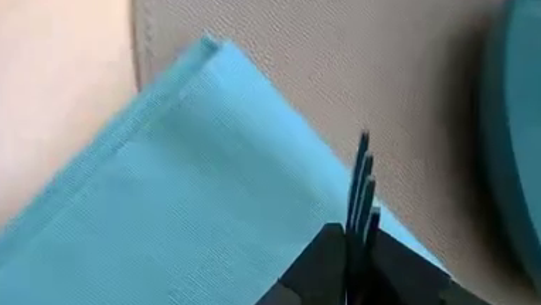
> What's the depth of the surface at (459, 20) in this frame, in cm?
22.6 centimetres
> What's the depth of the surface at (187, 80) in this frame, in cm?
13.3 centimetres
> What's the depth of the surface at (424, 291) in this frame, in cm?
6.7 centimetres
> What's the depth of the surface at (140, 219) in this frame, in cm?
12.2 centimetres
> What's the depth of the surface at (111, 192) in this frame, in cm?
12.0 centimetres
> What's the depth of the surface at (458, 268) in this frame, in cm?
19.8 centimetres
